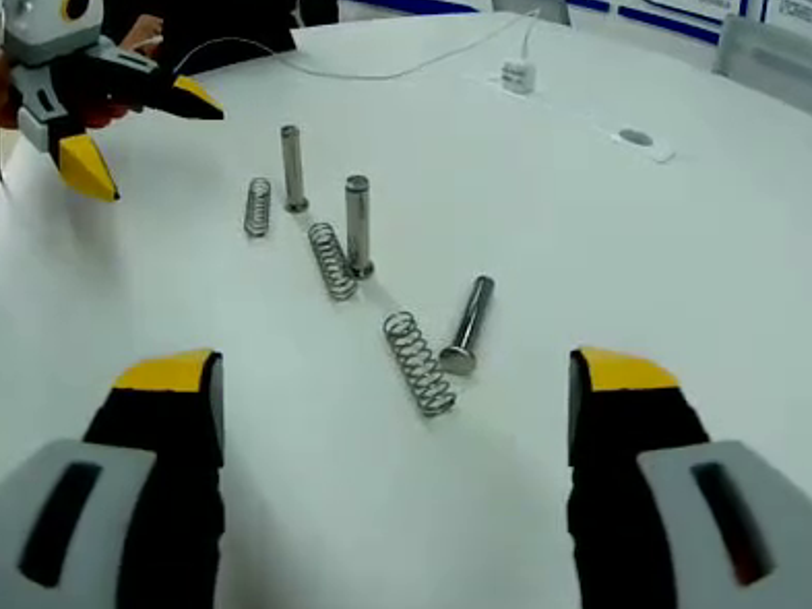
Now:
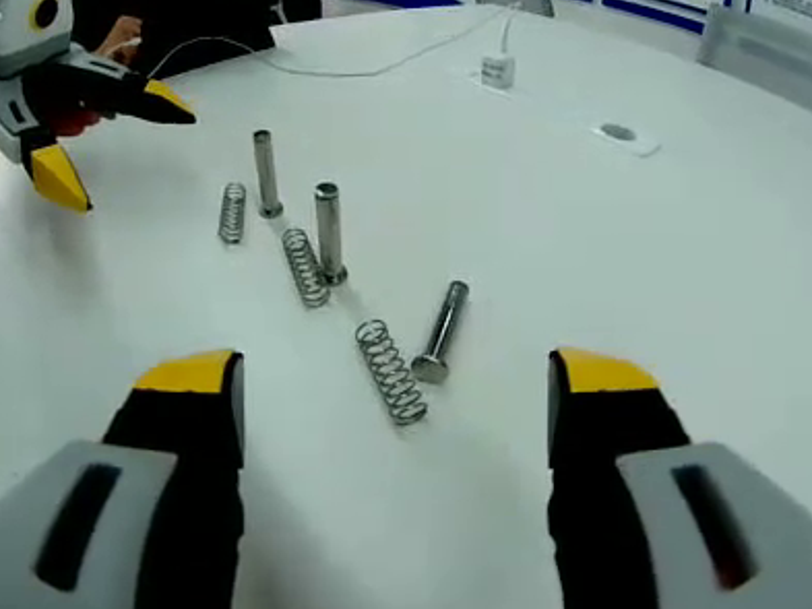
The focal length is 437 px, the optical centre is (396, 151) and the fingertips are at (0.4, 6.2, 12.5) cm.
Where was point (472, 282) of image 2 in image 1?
[497, 278]
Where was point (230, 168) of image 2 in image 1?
[255, 163]
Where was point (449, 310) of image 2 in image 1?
[476, 305]
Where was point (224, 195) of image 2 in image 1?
[248, 189]
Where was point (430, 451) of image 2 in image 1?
[453, 444]
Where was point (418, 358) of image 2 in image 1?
[446, 349]
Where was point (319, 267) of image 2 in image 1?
[346, 260]
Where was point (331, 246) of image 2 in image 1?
[359, 241]
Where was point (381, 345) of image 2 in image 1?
[408, 337]
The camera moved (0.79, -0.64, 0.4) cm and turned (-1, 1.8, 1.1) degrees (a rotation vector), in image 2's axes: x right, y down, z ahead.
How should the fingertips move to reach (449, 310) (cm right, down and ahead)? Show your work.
In image 1: (476, 305)
Lens distortion: small
With the camera's turn undone = (476, 305) rotated by (1, -1.8, -1.1) degrees = (464, 294)
Parallax in y = 294 − 310 = -16 px
Pixels from centre = 294 − 151 = 143 px
Depth = (focal length × move down − pixels from centre × move ahead) / parallax = (437 × (-0.64) − 143 × 0.4) / (-16) = (-279.68 − 57.2) / (-16) = -336.88 / (-16) = 21.1 cm
Right of the camera ≈ 2.7 cm
Down from the camera ≈ 8.1 cm
Offset = (right, down, depth) − fingertips = (2.7, 8.1, 21.1) − (0.4, 6.2, 12.5) = (2.3, 1.9, 8.6) cm
Would the fingertips close on that exact spot? no
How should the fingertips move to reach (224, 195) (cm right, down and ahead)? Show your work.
In image 1: (248, 189)
Lens distortion: small
With the camera's turn undone = (248, 189) rotated by (1, -1.8, -1.1) degrees = (233, 185)
Parallax in y = 185 − 195 = -10 px
Pixels from centre = 185 − 151 = 34 px
Depth = (focal length × move down − pixels from centre × move ahead) / parallax = (437 × (-0.64) − 34 × 0.4) / (-10) = (-279.68 − 13.6) / (-10) = -293.28 / (-10) = 29.3 cm
Right of the camera ≈ -12.3 cm
Down from the camera ≈ 3.1 cm
Offset = (right, down, depth) − fingertips = (-12.3, 3.1, 29.3) − (0.4, 6.2, 12.5) = (-12.7, -3.1, 16.8) cm
Would the fingertips close on that exact spot? no
